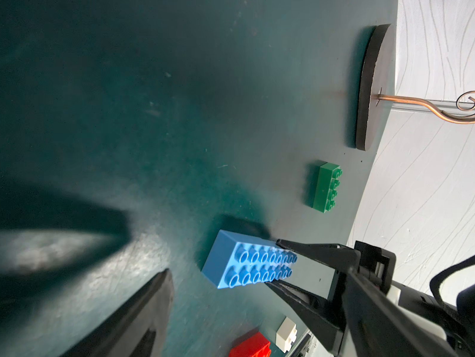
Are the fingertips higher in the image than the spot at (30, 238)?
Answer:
No
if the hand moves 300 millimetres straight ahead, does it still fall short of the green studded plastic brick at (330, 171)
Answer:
No
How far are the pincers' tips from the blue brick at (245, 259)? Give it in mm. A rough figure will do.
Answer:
48 millimetres
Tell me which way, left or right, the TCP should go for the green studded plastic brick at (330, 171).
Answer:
Right
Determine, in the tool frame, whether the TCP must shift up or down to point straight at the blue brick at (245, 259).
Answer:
Down
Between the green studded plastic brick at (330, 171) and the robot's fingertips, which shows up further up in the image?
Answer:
The green studded plastic brick at (330, 171)
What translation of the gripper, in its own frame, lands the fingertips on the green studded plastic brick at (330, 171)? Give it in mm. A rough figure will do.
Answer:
95 millimetres right, then 30 millimetres down, then 177 millimetres forward
